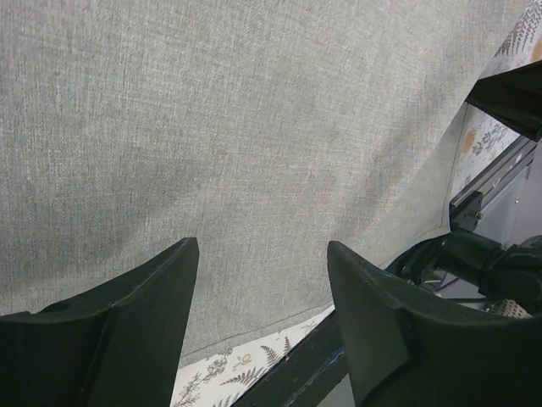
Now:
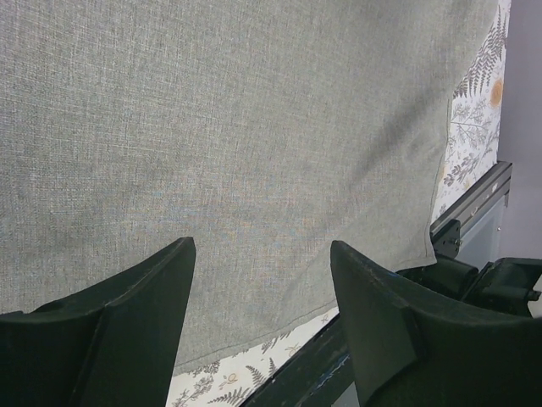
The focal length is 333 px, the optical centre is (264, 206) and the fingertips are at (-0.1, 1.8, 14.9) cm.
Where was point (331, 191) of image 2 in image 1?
[355, 162]
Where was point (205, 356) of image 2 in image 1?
[213, 345]
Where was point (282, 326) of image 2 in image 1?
[296, 310]
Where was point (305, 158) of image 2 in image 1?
[333, 123]
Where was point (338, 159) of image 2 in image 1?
[367, 126]
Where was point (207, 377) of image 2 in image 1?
[221, 359]
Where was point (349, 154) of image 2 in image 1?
[380, 121]
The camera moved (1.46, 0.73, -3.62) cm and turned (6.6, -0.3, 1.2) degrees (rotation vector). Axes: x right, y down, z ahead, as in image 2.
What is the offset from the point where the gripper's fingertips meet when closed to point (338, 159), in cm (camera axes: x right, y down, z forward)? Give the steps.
In image 1: (367, 126)
Lens distortion: small
Without the rotation = (367, 126) rotated by (-6.6, 0.3, -1.2) degrees = (365, 163)
Shift in x = 365 - 338 = 27 px
Pixels from centre = 365 - 264 = 101 px
Depth = (focal length × move right - pixels from centre × move ahead) / shift = (333 × 1.46 - 101 × (-3.62)) / 27 = (486.18 - (-365.62)) / 27 = 851.8 / 27 = 31.5 cm
Right of the camera = (x - centre x) × depth / focal length = (338 - 264) × 31.5 / 333 = 7.0 cm
Down from the camera = (y - centre y) × depth / focal length = (159 - 206) × 31.5 / 333 = -4.4 cm
Offset = (right, down, depth) - fingertips = (7.0, -4.4, 31.5) - (-0.1, 1.8, 14.9) = (7.1, -6.2, 16.6) cm
Between the fingers? no
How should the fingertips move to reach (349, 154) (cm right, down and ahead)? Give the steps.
In image 1: (380, 121)
Lens distortion: small
Without the rotation = (380, 121) rotated by (-6.6, 0.3, -1.2) degrees = (378, 158)
Shift in x = 378 - 349 = 29 px
Pixels from centre = 378 - 264 = 114 px
Depth = (focal length × move right - pixels from centre × move ahead) / shift = (333 × 1.46 - 114 × (-3.62)) / 29 = (486.18 - (-412.68)) / 29 = 898.86 / 29 = 31.0 cm
Right of the camera = (x - centre x) × depth / focal length = (349 - 264) × 31.0 / 333 = 7.9 cm
Down from the camera = (y - centre y) × depth / focal length = (154 - 206) × 31.0 / 333 = -4.8 cm
Offset = (right, down, depth) - fingertips = (7.9, -4.8, 31.0) - (-0.1, 1.8, 14.9) = (8.0, -6.6, 16.1) cm
Between the fingers? no
